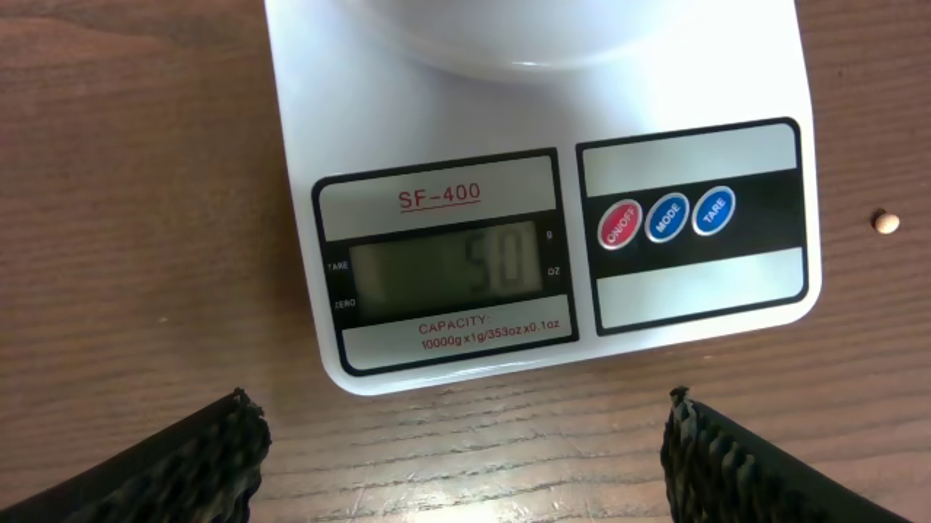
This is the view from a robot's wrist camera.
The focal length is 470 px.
The camera is separated from the scale at column 550, row 147 by 132 millimeters.
To face the scale at column 550, row 147 head-on, the arm should shift in its camera frame up.
Laterally, the scale at column 550, row 147 lies away from the gripper tips by 23 millimeters to the right.
